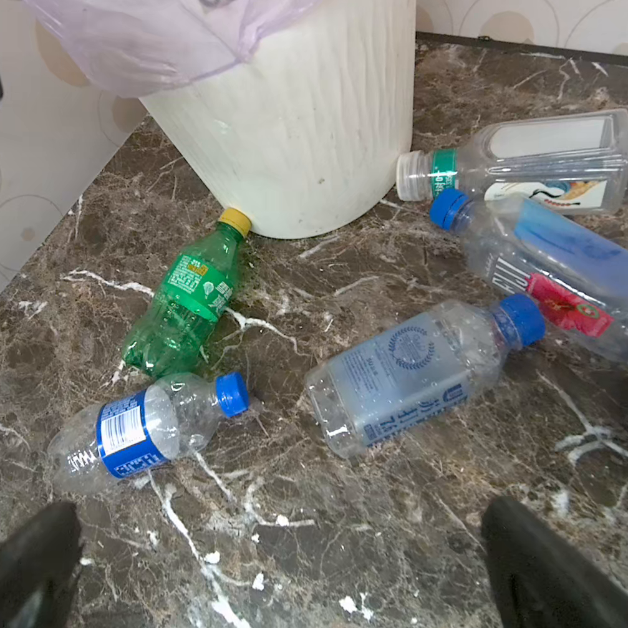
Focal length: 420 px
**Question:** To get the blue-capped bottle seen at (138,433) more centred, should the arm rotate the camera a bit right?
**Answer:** no

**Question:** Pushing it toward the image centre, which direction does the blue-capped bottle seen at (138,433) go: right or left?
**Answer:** right

